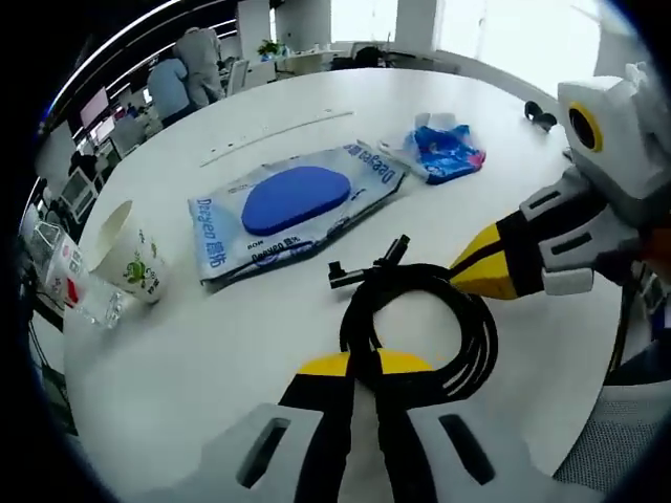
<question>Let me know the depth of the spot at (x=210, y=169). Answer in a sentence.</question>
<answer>It's 26.1 cm away.</answer>
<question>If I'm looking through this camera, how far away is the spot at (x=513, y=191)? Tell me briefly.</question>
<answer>Estimated at 24.2 cm.</answer>
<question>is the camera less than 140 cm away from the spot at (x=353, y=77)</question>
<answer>Yes.</answer>
